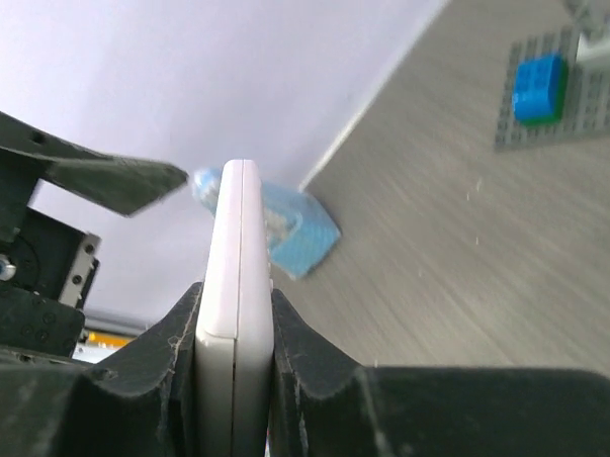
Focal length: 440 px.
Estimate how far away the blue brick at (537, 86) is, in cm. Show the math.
Actual span ≈ 6.1 cm
Opposite edges: (532, 119), (542, 56)
Span in the image = √((542 − 532)² + (119 − 56)²) = 64 px
Distance = focal length × actual span / span in the image = 440 × 6.1 / 64 = 41.9 cm
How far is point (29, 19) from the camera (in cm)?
54.0
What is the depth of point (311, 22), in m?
0.644
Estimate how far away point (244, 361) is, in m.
0.091
